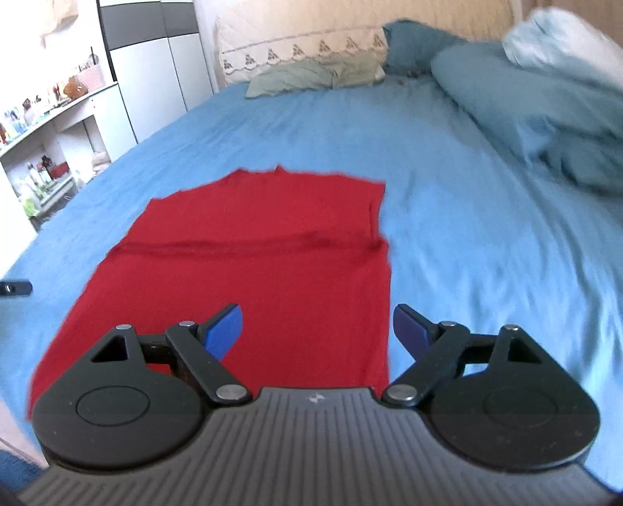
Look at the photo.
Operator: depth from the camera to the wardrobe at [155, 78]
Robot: 44.4in
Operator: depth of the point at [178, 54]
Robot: 49.0in
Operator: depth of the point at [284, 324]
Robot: 10.8in
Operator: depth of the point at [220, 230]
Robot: 16.4in
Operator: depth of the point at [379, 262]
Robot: 12.7in
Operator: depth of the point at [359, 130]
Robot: 26.3in
